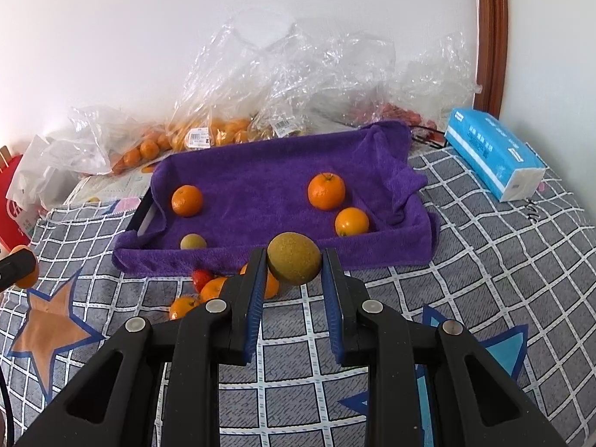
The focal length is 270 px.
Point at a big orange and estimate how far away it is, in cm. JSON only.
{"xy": [326, 187], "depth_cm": 28.6}
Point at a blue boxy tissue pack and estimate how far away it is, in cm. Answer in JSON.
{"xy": [509, 168], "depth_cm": 24.0}
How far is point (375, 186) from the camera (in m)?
0.325
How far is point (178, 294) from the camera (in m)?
0.234
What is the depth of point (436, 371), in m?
0.055
